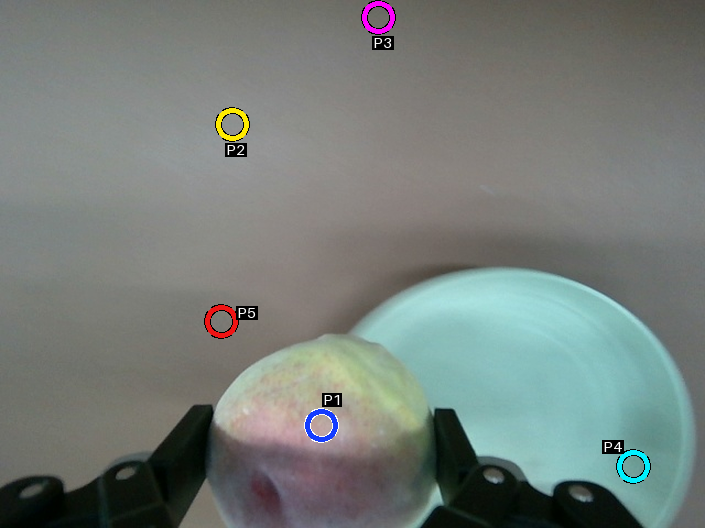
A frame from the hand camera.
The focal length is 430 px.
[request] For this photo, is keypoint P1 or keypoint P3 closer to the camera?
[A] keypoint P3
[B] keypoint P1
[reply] [B]
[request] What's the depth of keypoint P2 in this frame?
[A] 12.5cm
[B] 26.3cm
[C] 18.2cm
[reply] [B]
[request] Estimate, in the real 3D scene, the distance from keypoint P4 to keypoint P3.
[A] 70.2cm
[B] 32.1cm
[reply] [B]
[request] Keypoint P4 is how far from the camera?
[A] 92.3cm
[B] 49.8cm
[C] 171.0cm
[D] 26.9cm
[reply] [D]
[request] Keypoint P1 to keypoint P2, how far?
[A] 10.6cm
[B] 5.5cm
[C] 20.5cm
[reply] [C]
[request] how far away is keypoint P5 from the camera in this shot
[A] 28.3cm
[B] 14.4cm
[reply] [A]
